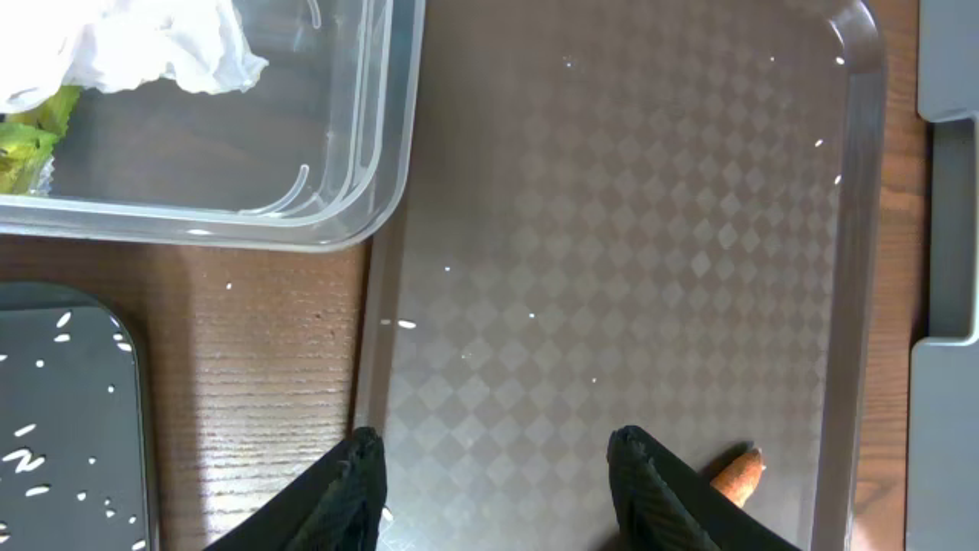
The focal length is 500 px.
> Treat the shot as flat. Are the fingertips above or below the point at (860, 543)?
In the shot, the fingertips are above the point at (860, 543).
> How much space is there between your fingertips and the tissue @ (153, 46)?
My estimate: 0.140 metres.
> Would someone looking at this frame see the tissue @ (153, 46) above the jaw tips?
Yes.
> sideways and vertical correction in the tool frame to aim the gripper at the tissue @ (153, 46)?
You'd move 0.093 metres left and 0.069 metres up.
